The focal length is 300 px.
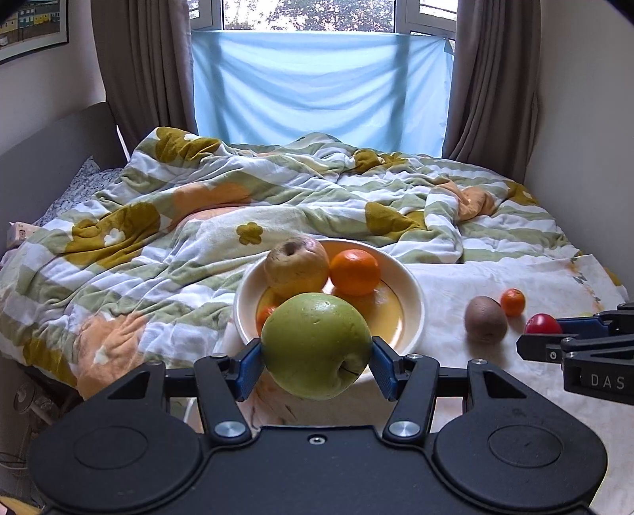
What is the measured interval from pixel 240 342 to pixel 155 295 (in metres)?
0.416

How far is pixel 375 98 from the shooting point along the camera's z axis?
1.238 meters

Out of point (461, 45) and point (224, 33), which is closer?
point (461, 45)

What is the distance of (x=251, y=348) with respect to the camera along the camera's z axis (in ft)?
0.403

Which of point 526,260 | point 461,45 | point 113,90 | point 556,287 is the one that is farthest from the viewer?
point 113,90

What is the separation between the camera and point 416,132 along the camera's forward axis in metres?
1.348

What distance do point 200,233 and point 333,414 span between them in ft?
1.925

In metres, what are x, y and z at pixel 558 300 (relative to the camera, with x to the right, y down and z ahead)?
(0.355, 0.035, 0.328)

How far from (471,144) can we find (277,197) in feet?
3.359

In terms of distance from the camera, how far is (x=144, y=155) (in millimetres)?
841

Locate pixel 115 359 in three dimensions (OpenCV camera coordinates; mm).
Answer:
(-403, 164, 476)

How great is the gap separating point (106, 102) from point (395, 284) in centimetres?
158.0

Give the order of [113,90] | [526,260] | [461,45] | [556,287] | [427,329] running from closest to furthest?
1. [427,329]
2. [556,287]
3. [526,260]
4. [461,45]
5. [113,90]

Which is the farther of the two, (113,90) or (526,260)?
(113,90)

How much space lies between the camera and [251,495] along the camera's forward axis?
43 mm

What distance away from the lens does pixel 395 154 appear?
114.6 centimetres

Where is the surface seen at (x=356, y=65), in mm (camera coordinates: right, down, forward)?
(185, -1001, 1132)

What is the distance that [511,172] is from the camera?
1200 mm

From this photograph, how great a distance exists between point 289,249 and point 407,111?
4.427 ft

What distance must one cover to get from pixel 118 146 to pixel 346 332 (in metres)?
1.591

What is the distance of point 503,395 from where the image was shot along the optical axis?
76mm

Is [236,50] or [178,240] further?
[236,50]

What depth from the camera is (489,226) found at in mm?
805
